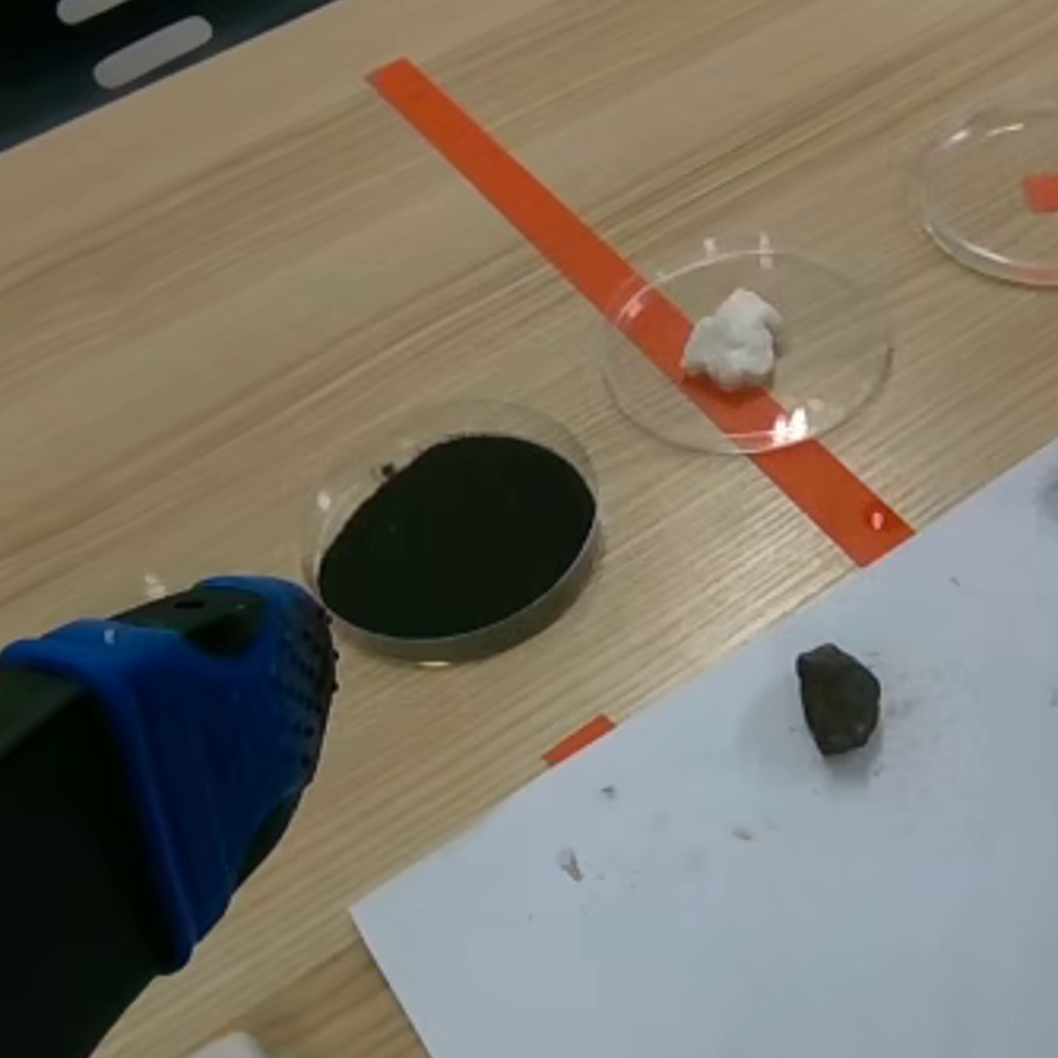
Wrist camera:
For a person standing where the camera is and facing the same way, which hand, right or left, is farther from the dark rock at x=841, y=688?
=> left
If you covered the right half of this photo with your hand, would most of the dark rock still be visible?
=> no
